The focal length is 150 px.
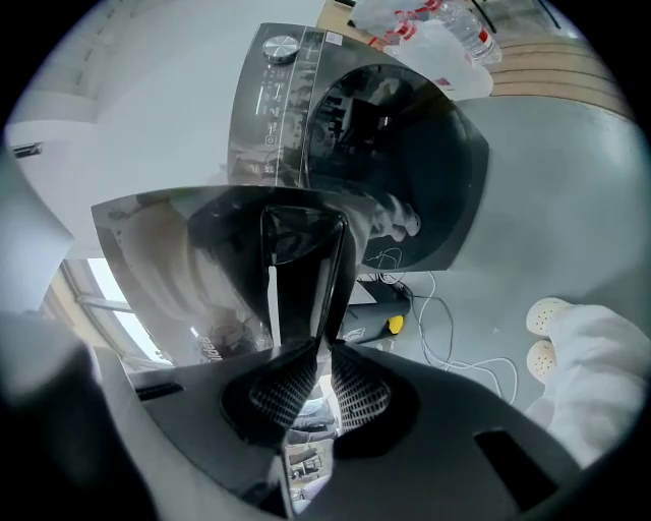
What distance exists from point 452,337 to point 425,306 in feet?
0.688

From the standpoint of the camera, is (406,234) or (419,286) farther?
(419,286)

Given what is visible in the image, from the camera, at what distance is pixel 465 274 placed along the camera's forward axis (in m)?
0.536

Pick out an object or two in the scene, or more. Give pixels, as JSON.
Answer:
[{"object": "glossy detergent drawer", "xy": [183, 274]}]

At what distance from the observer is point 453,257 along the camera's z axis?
56.5 cm

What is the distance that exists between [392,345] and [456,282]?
23.36 inches

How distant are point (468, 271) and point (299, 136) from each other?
2.547 feet

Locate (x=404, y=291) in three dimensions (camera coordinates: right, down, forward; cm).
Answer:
(48.6, 18.3, 87.2)

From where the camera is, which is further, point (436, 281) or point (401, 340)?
point (401, 340)

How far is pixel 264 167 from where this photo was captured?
0.780ft

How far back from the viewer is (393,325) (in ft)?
2.807

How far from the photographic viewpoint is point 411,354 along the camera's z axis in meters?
0.761

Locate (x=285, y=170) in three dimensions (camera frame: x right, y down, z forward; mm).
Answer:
(-72, -165, 248)

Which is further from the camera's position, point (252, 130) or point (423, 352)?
point (423, 352)

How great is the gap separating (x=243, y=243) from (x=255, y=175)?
0.734 feet

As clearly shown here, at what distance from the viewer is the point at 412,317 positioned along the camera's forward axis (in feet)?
2.611

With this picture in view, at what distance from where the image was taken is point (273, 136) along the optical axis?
0.214 metres

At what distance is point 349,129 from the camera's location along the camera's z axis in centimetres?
56.2
